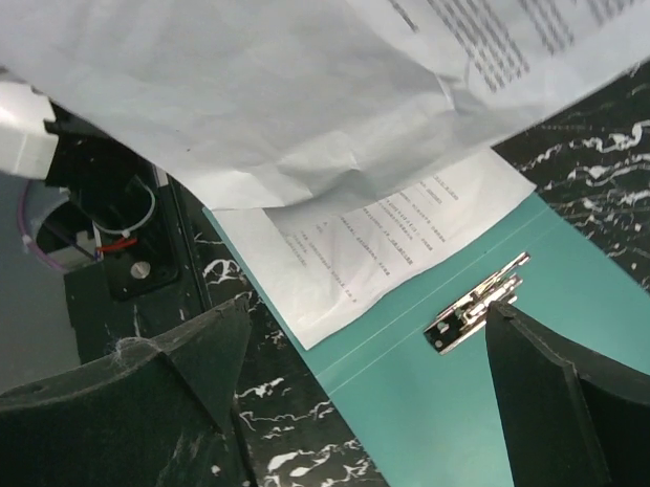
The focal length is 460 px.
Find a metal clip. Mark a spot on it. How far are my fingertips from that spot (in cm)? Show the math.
Where the fingertips would meet: pixel (363, 310), depth ≈ 14.9 cm
Metal clip: pixel (475, 304), depth ≈ 44.6 cm
Forward = object depth − fingertip depth = 44.6 − 14.9 = 29.7 cm
Right of the fingertips ≈ 9.4 cm
Down from the fingertips ≈ 3.0 cm
Straight-line distance = √(forward² + right² + down²) = √(29.7² + 9.4² + 3.0²) = 31.3 cm
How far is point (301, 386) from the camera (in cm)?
41.4
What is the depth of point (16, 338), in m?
0.437
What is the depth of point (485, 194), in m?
0.506
